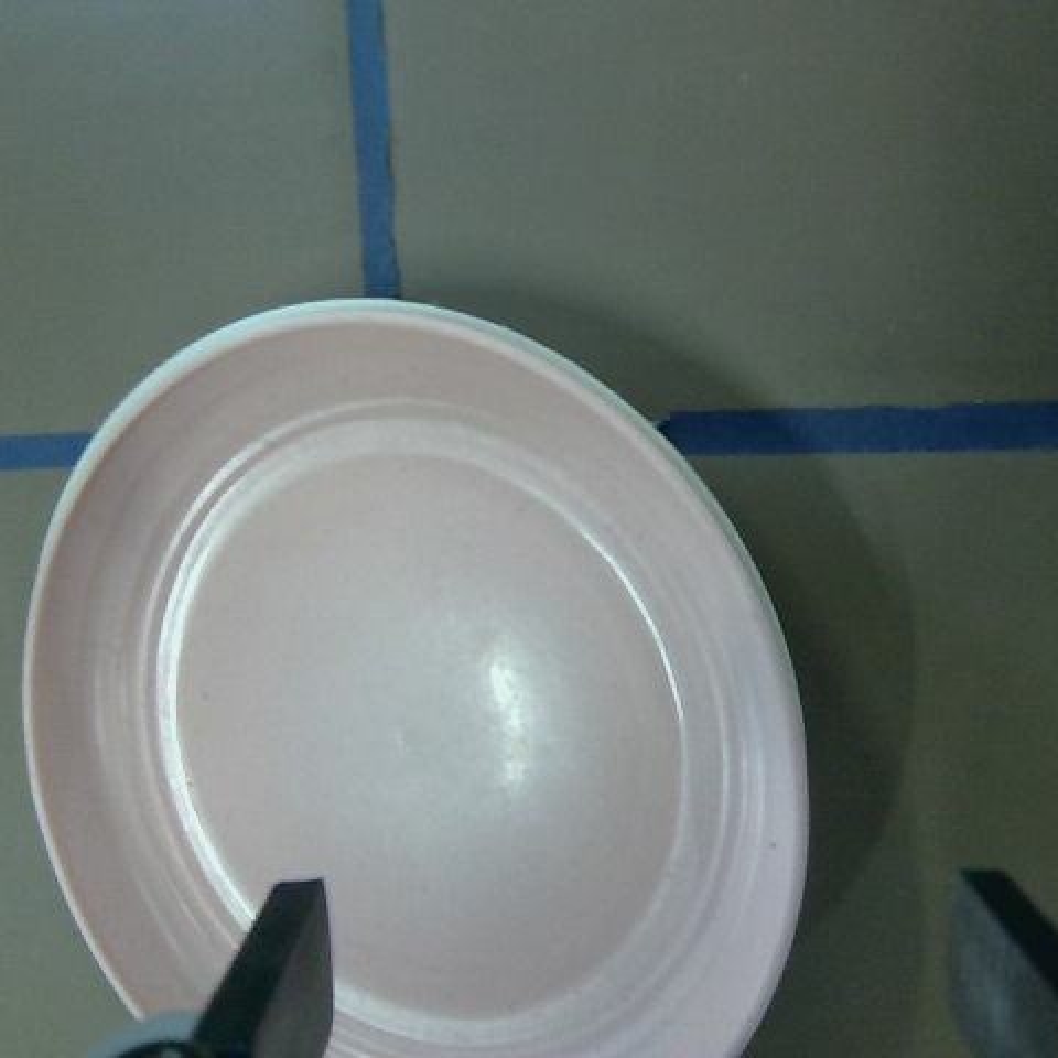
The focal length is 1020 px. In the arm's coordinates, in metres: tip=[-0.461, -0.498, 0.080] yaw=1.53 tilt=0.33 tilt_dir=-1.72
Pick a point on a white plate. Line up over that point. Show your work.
White plate: at (397, 622)
Where the gripper would land: (714, 763)
Error right in the image ≈ -0.081 m
Error up in the image ≈ 0.028 m
Image right, in the arm's axes = (cos(yaw), sin(yaw)) = (cos(1.53), sin(1.53)) = (0.041, 0.999)
Image up, in the arm's axes = (-sin(yaw), cos(yaw)) = (-0.999, 0.041)
Move = error right × image right + error up × image up = -0.081 × (0.041, 0.999) + 0.028 × (-0.999, 0.041) = (-0.031, -0.080) m
New position = tip + move = (-0.461, -0.498) + (-0.031, -0.080) = (-0.492, -0.578) m
Distance to move = √((-0.031)² + (-0.080)²) = 0.086 m
Lined up before the move (within 0.02 m)? 0.086 ≥ 0.02, so no
